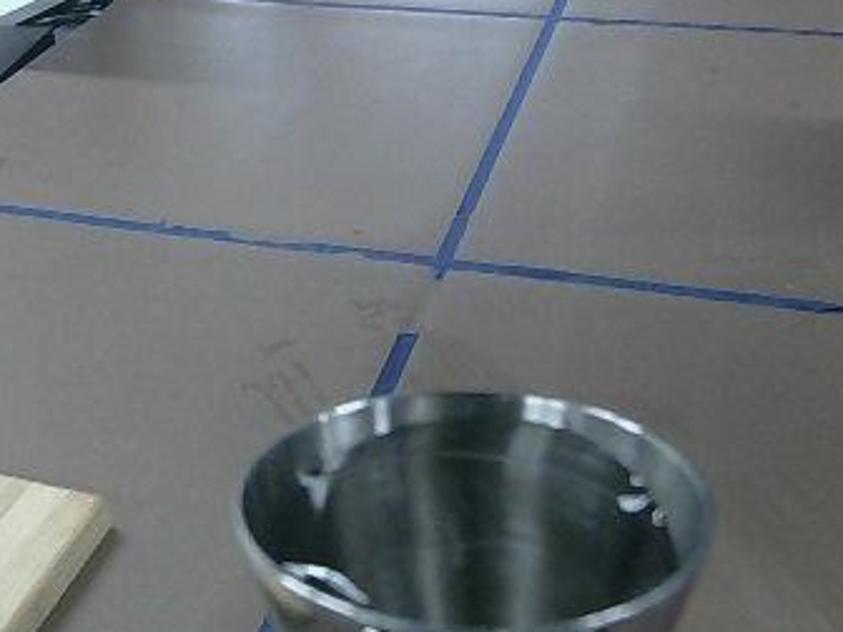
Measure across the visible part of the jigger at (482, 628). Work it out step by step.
Physical size ~ 4.5 cm
Endpoints: (277, 628), (673, 628)
Size in pixels = 673 - 277 = 396 px
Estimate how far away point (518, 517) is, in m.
0.177
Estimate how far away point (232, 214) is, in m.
0.723
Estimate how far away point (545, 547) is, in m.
0.175
